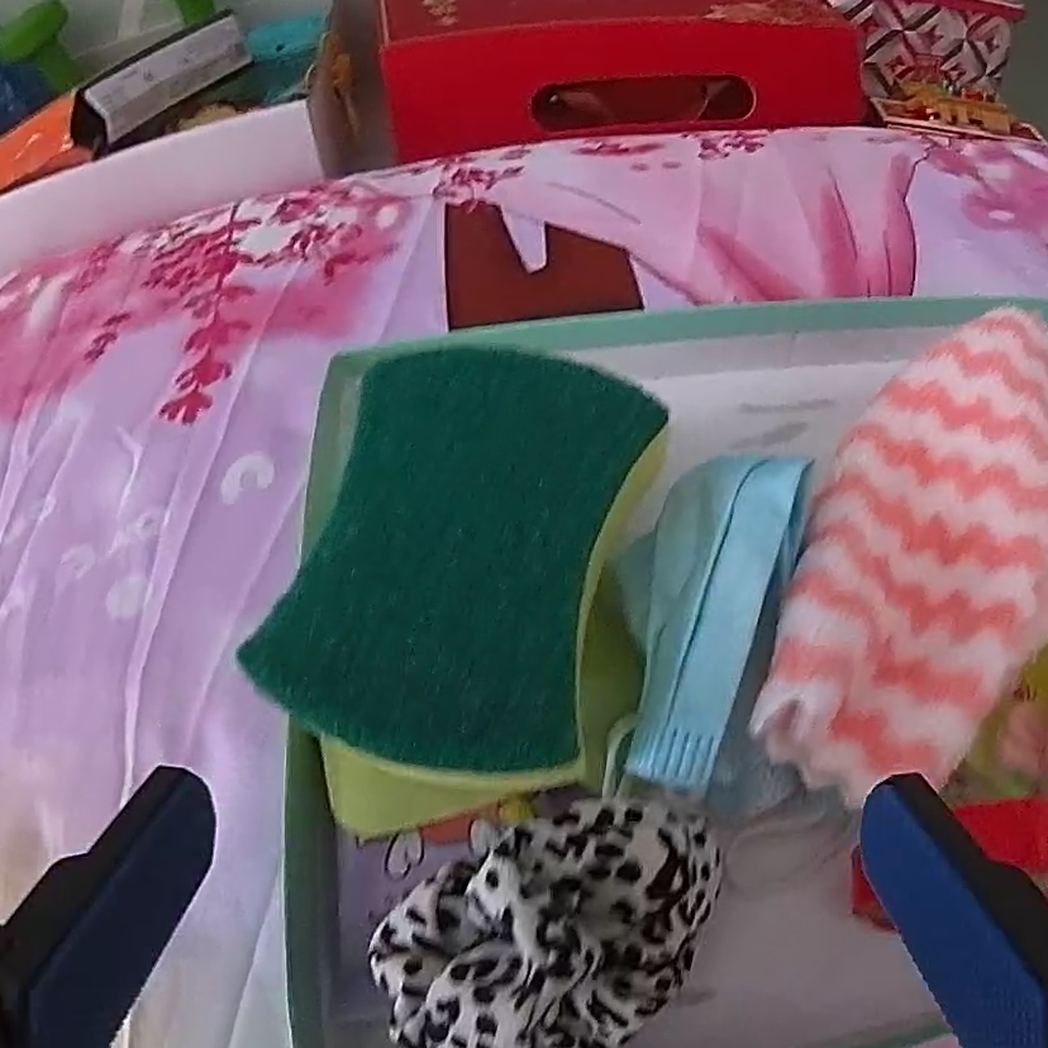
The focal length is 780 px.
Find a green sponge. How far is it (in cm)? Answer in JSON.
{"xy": [449, 644], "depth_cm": 15.3}
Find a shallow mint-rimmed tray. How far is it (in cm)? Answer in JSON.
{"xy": [794, 986], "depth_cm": 16.4}
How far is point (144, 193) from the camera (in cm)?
38.7
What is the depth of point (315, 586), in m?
0.162
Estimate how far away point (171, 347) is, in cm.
31.5
